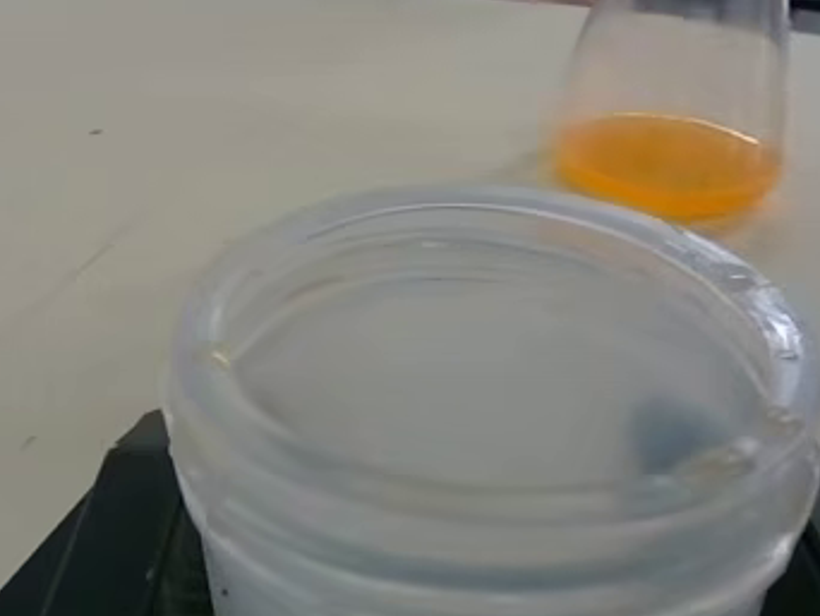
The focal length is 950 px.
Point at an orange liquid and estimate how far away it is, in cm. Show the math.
Location: (684, 168)
Opposite edges: (559, 132), (763, 193)
Apparent span = sqrt((763 - 559)^2 + (193 - 132)^2) = 213 px
Physical span ≈ 7.9 cm
Distance from the camera = focal length * physical span / apparent span = 950 * 7.9 / 213 = 35.2 cm
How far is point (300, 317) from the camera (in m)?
0.083
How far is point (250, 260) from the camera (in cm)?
8.3
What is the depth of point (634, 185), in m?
0.342
